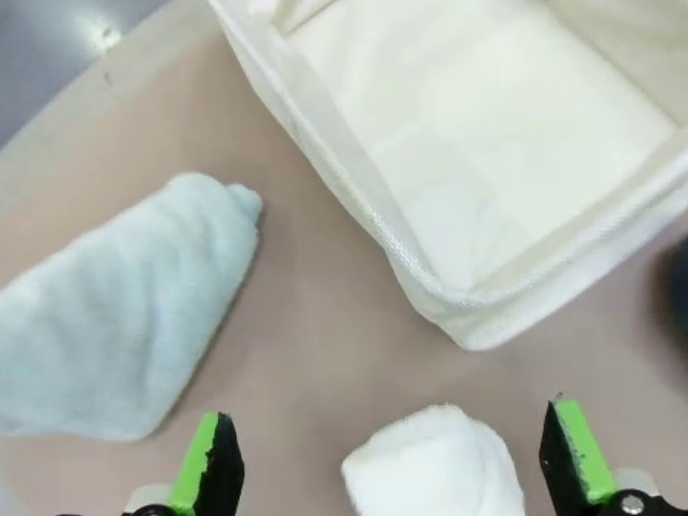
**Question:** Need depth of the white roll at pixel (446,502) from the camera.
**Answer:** Approx. 0.253m

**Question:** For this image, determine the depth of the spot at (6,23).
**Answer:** Approx. 1.813m

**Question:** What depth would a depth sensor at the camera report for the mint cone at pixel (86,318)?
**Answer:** Approx. 0.280m

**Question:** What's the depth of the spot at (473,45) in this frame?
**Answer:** Approx. 0.362m

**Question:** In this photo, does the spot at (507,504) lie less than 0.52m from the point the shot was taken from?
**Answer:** Yes

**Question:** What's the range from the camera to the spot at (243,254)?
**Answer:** Approx. 0.356m

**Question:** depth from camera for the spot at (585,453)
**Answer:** Approx. 0.107m

